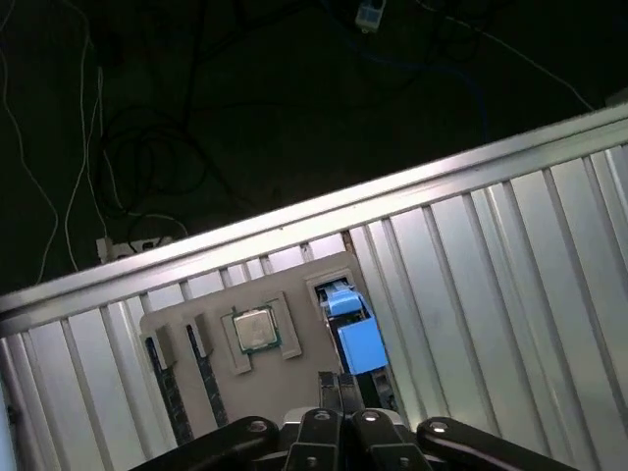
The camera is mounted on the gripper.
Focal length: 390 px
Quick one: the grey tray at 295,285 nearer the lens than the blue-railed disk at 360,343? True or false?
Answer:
false
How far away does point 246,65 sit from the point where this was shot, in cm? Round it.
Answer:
121 cm
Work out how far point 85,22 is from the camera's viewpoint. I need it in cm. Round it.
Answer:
122 cm
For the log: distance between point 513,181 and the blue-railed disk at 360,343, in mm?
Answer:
255 mm
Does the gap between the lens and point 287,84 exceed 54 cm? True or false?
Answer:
true
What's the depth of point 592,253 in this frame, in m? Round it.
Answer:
0.36 m
